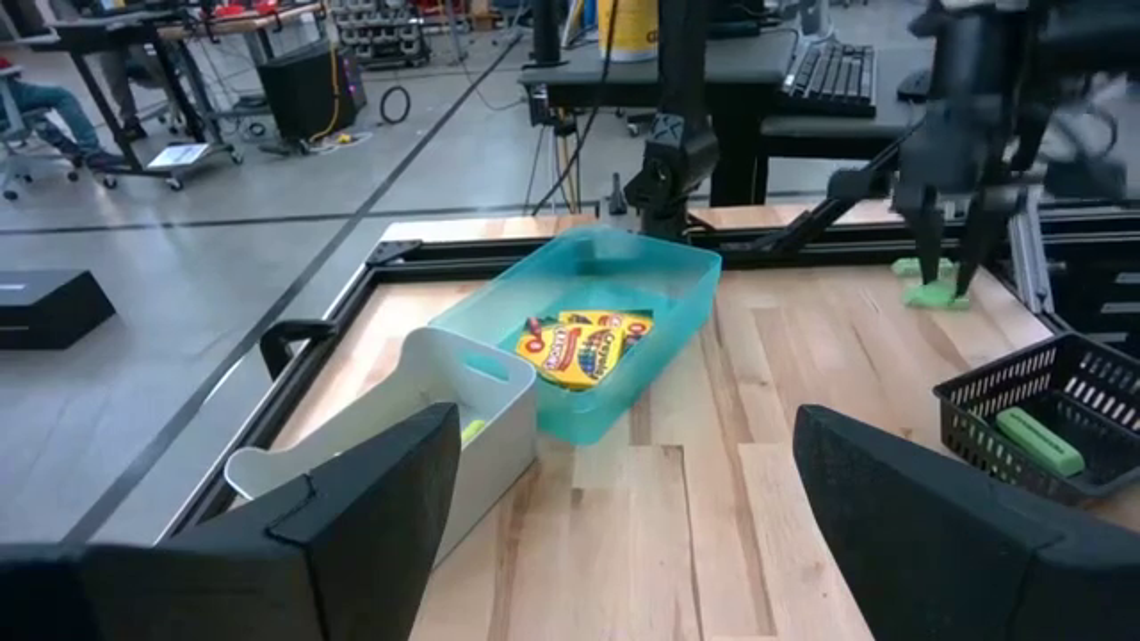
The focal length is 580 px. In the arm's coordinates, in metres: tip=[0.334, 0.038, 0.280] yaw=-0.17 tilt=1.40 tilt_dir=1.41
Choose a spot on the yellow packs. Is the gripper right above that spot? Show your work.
Yellow packs: pixel (585, 342)
Where the gripper would land: below the image
Gap right in the image ≈ -0.019 m
Gap up in the image ≈ 0.384 m
Image right, in the arm's axes = (cos(yaw), sin(yaw)) = (cos(-0.17), sin(-0.17)) = (0.986, -0.169)
Image up, in the arm's axes = (-sin(yaw), cos(yaw)) = (0.169, 0.986)
Move = gap right · image right + gap up · image up = -0.019 · (0.986, -0.169) + 0.384 · (0.169, 0.986) = (0.046, 0.382) m
Goal = tip + move = (0.334, 0.038) + (0.046, 0.382) = (0.380, 0.420) m
Distance to move = √(0.046² + 0.382²) = 0.385 m
Lined up (within 0.02 m)? 0.385 ≥ 0.02, so no
